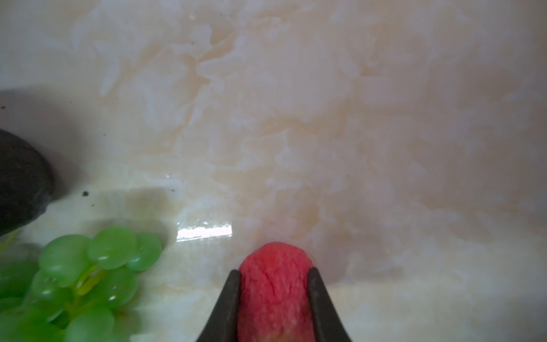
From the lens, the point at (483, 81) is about 4.1 in away.
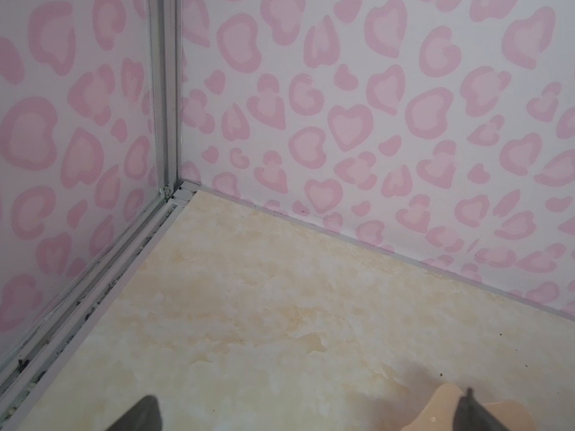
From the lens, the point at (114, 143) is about 18.5 in away.
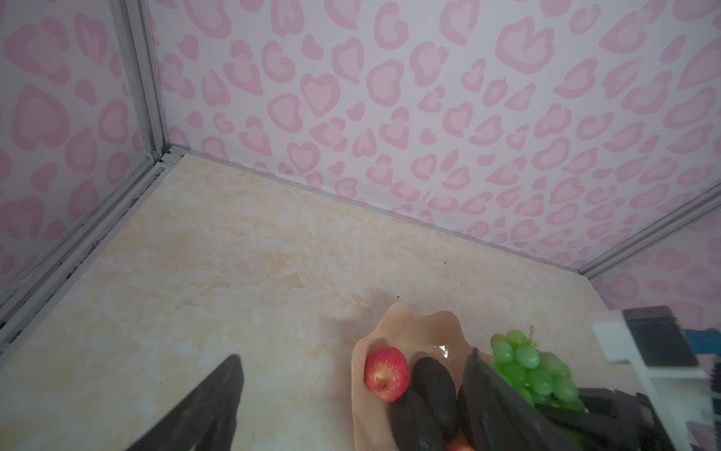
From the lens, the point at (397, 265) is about 20.5 in away.
